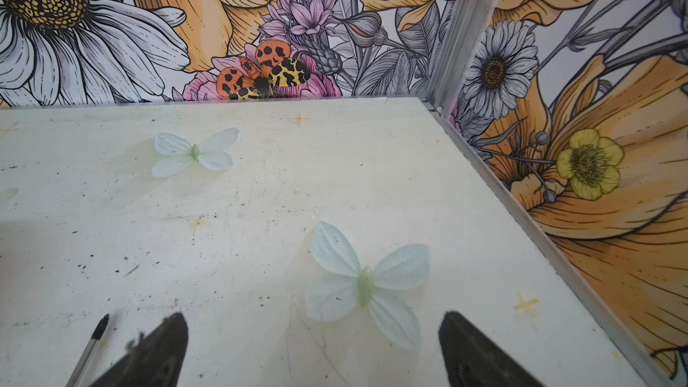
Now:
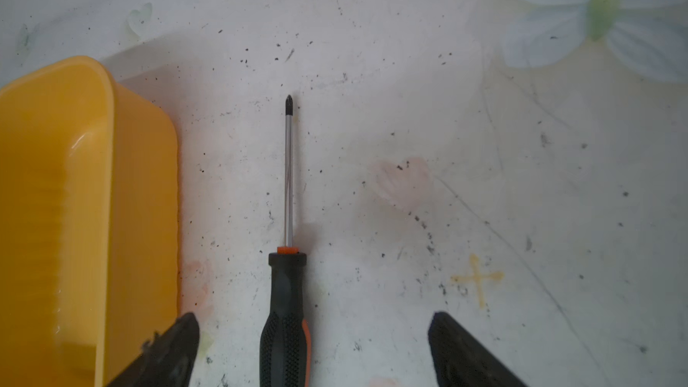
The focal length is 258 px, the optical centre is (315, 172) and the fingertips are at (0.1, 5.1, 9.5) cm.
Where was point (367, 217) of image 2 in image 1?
out of view
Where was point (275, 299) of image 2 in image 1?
out of view
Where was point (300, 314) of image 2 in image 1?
out of view
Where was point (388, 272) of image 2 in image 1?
out of view
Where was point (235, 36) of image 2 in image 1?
[87, 240]
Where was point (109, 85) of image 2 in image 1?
out of view
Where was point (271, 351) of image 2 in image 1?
out of view
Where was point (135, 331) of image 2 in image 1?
out of view
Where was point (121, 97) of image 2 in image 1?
out of view
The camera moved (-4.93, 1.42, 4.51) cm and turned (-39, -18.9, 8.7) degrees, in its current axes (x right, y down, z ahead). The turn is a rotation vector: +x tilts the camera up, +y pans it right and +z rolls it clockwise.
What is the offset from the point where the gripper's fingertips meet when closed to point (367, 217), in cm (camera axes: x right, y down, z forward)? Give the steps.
Same point in image 1: out of view, so can't triangulate
Depth by eye ≈ 16.8 cm
Right of the camera ≈ 3.4 cm
Down from the camera ≈ 2.7 cm
From the fingertips = (right, down, depth) − fingertips = (3.4, 2.7, 16.8) − (0.1, 5.1, 9.5) = (3.3, -2.4, 7.3) cm
Between the fingers? no
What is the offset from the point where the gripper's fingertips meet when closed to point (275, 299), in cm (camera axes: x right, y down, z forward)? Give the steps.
Same point in image 1: out of view, so can't triangulate
Depth by eye ≈ 15.7 cm
Right of the camera ≈ -2.5 cm
Down from the camera ≈ 7.2 cm
From the fingertips = (right, down, depth) − fingertips = (-2.5, 7.2, 15.7) − (0.1, 5.1, 9.5) = (-2.6, 2.1, 6.2) cm
Between the fingers? no
